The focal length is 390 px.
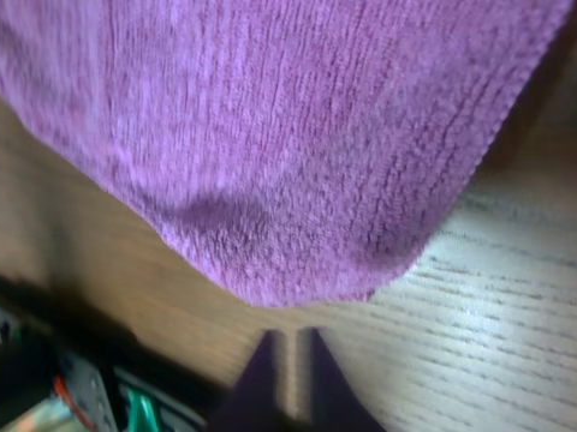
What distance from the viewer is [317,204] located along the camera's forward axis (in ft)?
0.458

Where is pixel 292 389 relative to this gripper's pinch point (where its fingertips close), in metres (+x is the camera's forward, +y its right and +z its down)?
(0.100, 0.003, 0.052)

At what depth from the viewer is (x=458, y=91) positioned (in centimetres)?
10.5

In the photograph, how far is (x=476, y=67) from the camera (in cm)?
10.1

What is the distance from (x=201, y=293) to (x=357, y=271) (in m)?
0.105

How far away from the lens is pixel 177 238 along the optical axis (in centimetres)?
18.5

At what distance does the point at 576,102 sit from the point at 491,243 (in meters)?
0.043

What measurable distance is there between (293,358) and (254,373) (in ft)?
0.403

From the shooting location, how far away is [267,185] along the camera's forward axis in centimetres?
15.5

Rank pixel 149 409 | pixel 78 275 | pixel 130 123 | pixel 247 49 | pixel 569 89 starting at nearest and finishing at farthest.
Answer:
pixel 569 89, pixel 247 49, pixel 130 123, pixel 149 409, pixel 78 275

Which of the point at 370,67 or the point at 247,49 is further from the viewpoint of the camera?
the point at 247,49

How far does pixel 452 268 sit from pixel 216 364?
153 mm

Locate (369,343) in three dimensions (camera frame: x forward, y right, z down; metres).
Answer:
(0.157, 0.033, 0.051)

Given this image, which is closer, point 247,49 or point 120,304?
point 247,49

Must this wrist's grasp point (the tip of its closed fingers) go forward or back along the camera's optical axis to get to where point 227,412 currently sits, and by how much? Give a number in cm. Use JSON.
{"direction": "back", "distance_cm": 3.6}

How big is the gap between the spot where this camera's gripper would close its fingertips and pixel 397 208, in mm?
59

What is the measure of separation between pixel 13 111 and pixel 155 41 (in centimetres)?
16.9

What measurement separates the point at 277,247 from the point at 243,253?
0.017m

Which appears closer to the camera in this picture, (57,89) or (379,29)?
(379,29)

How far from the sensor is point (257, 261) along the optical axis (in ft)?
0.515

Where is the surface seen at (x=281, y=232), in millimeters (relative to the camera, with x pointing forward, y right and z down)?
(150, -3, 6)

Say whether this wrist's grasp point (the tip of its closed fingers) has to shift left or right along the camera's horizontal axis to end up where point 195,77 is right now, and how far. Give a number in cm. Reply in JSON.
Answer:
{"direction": "left", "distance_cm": 3.8}

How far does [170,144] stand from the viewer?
0.182 m

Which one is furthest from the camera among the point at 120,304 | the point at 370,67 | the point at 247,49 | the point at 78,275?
the point at 78,275

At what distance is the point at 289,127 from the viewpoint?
0.466 ft

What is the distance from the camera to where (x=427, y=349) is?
0.466 feet

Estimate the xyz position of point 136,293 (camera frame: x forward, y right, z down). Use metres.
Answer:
(0.253, -0.099, 0.050)
